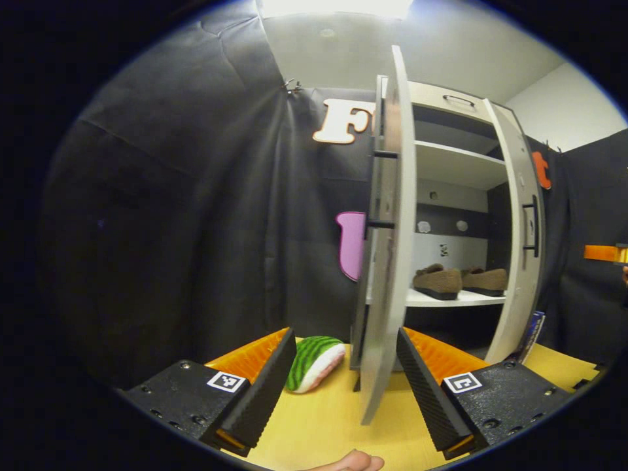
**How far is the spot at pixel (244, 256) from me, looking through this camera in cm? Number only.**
67.0

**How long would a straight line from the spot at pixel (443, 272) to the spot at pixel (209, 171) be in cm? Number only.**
66.9

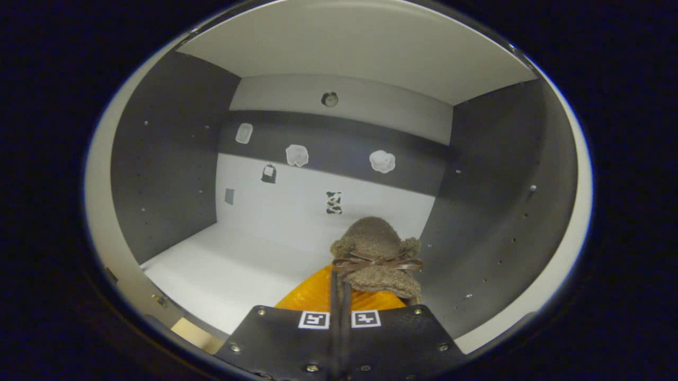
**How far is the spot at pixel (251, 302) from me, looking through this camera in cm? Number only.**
18.6

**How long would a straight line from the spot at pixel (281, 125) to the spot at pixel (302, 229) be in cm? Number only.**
25.4

